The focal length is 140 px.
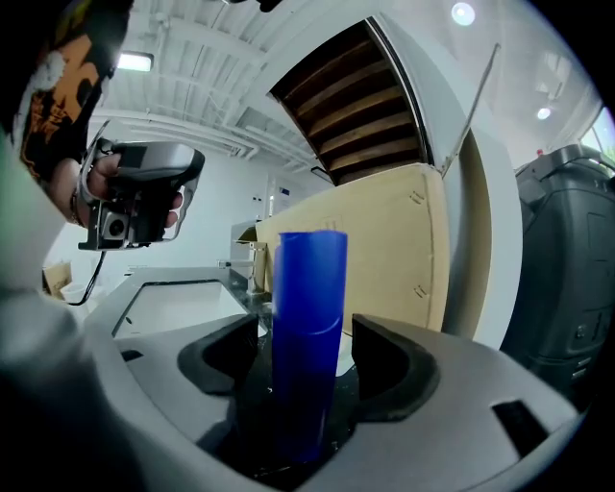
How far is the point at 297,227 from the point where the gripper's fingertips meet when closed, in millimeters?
243

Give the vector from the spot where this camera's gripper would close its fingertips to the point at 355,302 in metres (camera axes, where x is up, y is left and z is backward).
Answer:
(-0.050, -0.093, -0.133)

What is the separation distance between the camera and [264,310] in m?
0.352

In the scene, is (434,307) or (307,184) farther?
(307,184)

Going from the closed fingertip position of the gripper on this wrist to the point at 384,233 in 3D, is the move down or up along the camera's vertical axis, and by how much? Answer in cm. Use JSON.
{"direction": "up", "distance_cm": 6.7}

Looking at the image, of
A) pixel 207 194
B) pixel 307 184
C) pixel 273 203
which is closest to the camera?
pixel 207 194

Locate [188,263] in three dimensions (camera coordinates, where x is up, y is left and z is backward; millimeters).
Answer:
(-304, 1827, -1869)

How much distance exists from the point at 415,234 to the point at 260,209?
110.79 inches

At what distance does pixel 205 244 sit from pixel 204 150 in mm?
1613

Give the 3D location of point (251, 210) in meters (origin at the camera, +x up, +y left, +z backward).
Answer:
(0.622, 1.038, -2.570)

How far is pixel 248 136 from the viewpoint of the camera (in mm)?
1979

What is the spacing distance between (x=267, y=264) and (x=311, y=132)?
1.882 meters

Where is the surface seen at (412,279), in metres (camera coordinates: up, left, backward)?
(-0.047, -0.143, -0.167)

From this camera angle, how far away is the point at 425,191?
0.143 meters

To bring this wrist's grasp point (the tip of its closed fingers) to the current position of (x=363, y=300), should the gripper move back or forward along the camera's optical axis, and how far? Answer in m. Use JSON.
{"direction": "forward", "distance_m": 0.120}

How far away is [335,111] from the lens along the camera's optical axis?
129.8 cm

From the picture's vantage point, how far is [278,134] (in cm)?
215.8

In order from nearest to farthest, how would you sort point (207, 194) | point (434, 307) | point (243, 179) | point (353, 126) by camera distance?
point (434, 307)
point (353, 126)
point (207, 194)
point (243, 179)

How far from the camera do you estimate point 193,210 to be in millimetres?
1904

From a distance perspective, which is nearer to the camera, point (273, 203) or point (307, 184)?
point (273, 203)

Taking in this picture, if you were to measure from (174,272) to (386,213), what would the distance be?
2.796ft

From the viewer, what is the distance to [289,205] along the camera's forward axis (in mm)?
3115

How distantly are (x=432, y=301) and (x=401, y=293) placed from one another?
45mm

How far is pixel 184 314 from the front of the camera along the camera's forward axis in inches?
16.78

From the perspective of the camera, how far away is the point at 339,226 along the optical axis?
0.802 feet

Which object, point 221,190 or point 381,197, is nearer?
point 381,197

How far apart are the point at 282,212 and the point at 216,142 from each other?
2664 mm
